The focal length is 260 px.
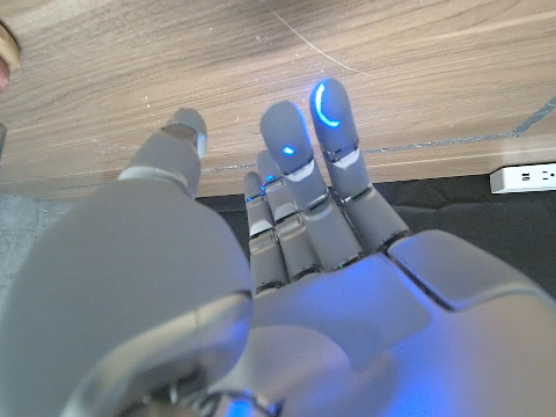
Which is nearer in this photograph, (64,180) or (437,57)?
(437,57)

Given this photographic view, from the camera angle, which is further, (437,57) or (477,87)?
(477,87)

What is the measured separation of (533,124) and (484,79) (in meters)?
0.168

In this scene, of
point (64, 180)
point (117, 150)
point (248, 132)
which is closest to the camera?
point (248, 132)

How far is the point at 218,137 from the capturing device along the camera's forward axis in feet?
1.258

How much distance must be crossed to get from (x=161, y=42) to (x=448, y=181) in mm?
646

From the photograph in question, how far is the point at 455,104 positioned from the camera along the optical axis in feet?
0.913

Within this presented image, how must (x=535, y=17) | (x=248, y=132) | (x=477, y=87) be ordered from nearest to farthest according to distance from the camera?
(x=535, y=17) < (x=477, y=87) < (x=248, y=132)

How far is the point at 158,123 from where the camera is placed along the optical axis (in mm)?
342

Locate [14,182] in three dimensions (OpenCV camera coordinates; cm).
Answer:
(-62.0, -5.5, 67.6)

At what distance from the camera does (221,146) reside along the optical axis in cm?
42.1

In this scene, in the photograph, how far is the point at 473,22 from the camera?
172 millimetres

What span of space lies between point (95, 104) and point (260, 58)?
0.658ft

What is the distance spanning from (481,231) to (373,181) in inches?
10.62

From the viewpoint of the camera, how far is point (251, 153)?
45.2 cm

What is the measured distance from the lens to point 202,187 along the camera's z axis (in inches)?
27.72

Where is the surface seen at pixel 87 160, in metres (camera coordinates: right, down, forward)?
(-0.336, -0.078, 0.497)

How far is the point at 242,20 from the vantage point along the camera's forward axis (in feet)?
0.597

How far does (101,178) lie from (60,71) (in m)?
0.447

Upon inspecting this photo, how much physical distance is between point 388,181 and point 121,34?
23.46 inches

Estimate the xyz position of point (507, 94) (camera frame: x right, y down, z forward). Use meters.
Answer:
(0.242, -0.110, 0.254)

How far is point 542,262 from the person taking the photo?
0.512m

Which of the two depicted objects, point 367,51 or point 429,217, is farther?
point 429,217
